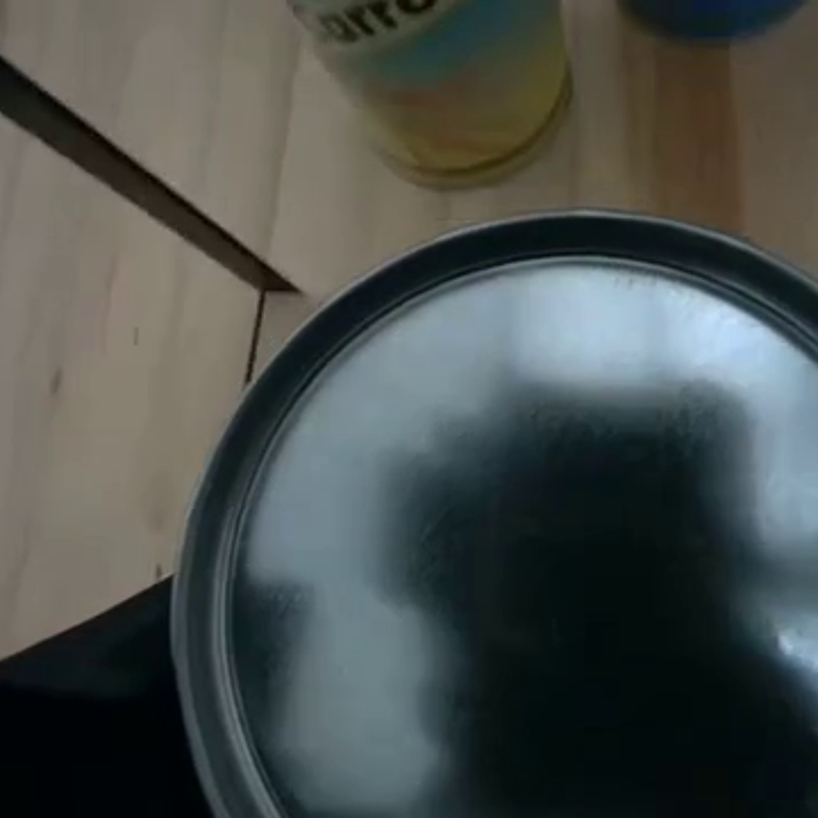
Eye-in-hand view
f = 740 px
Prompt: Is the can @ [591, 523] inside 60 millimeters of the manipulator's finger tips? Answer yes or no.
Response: Yes

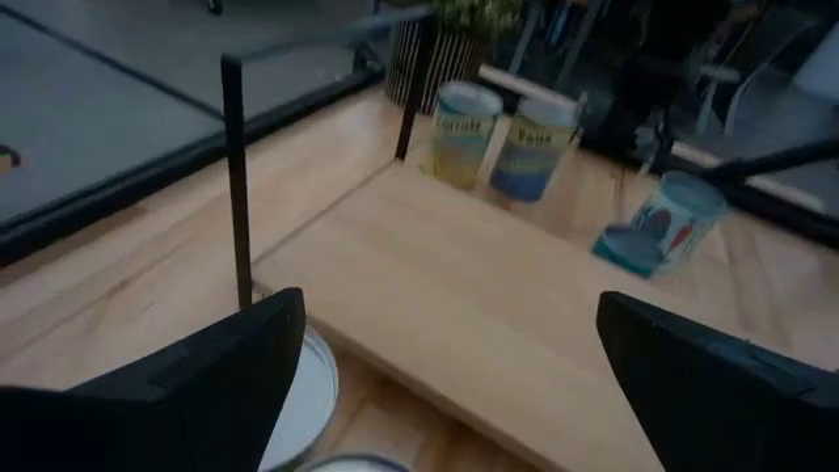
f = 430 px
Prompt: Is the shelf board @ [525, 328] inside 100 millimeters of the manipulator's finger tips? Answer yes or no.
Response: No

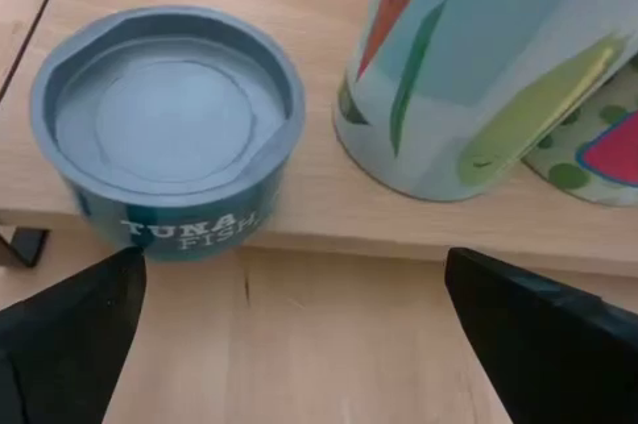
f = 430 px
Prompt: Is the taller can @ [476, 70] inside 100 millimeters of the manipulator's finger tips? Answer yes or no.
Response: Yes

